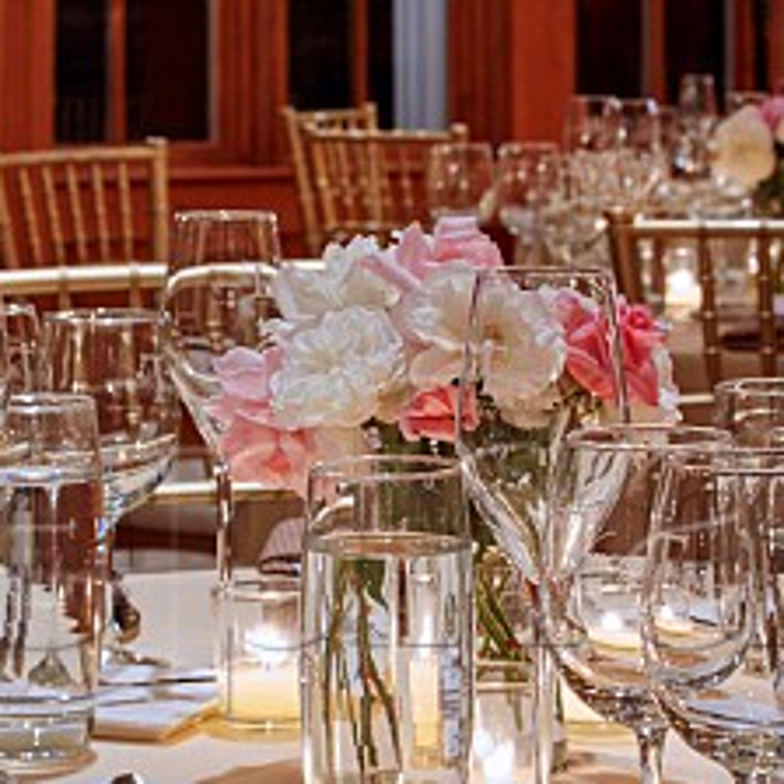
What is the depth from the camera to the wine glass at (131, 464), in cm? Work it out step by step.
Edges: (77, 309), (160, 664)
True span across the view ≈ 17.7 cm
Span in pixels = √((160 − 77)² + (664 − 309)²) = 365 px
Focal length ≈ 4050 px
Distance from the camera = focal length × true span / span in pixels = 4050 × 17.7 / 365 = 196.4 cm
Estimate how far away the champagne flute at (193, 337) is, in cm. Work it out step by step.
Edges: (266, 209), (218, 579)
True span across the view ≈ 17.7 cm
Span in pixels = √((266 − 218)² + (579 − 209)²) = 373 px
Distance from the camera = focal length × true span / span in pixels = 4050 × 17.7 / 373 = 192.2 cm
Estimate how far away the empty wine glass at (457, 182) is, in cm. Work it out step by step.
Edges: (460, 142), (460, 215)
True span across the view ≈ 10.3 cm
Span in pixels = 215 − 142 = 73 px
Distance from the camera = focal length × true span / span in pixels = 4050 × 10.3 / 73 = 571.4 cm
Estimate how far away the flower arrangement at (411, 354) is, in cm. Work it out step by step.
Edges: (212, 407), (660, 325)
True span across the view ≈ 18.5 cm
Span in pixels = √((660 − 212)² + (407 − 325)²) = 455 px
Distance from the camera = focal length × true span / span in pixels = 4050 × 18.5 / 455 = 164.7 cm
